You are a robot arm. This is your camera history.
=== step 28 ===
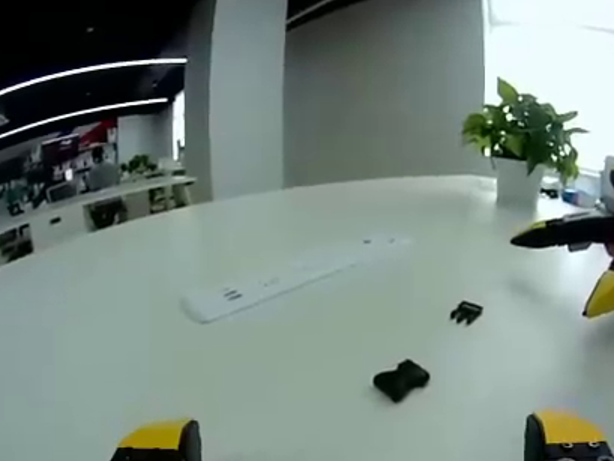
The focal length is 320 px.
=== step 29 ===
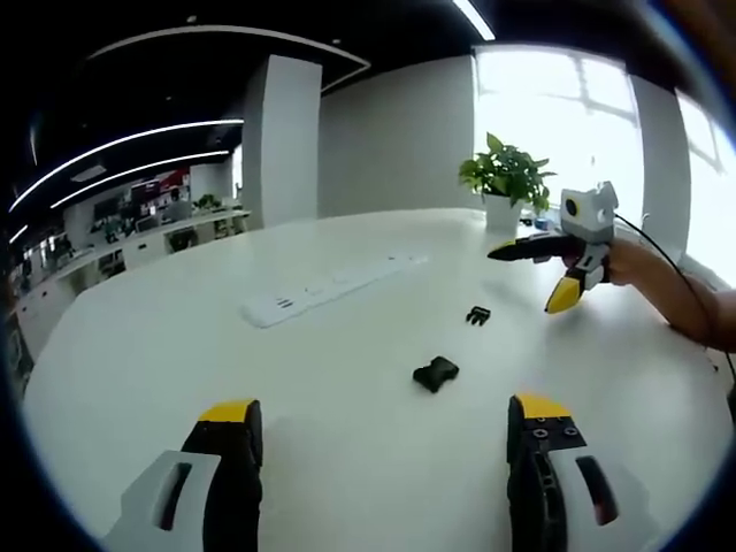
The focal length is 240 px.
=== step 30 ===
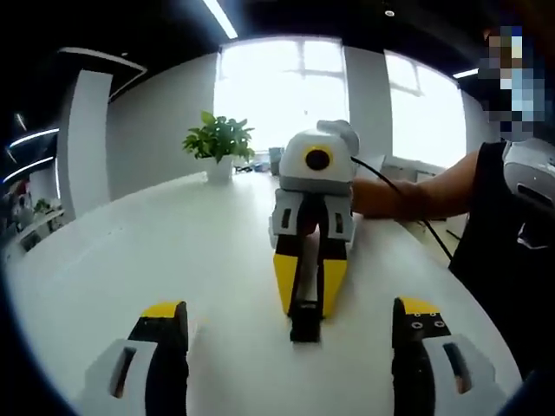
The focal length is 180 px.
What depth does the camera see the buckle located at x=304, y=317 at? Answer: 12.5 cm.
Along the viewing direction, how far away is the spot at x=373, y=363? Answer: 8.8 cm.
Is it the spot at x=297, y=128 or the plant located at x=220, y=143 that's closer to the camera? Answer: The plant located at x=220, y=143.
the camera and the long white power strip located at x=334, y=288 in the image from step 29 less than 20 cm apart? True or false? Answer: False.
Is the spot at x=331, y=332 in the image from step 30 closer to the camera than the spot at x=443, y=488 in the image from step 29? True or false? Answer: False.
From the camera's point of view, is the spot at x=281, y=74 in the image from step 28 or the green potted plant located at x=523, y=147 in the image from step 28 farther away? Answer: The spot at x=281, y=74 in the image from step 28.
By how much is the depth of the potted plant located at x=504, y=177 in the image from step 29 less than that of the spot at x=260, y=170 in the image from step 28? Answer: 201.2 cm.
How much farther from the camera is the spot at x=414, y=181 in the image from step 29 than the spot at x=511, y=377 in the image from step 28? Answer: 236.5 cm.
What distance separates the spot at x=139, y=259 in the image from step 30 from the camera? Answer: 20.6 cm.
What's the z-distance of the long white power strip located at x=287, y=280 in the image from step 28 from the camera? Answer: 31.0 cm.
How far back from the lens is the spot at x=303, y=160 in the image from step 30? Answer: 18.0 cm.
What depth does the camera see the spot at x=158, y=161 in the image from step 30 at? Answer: 211.9 cm.
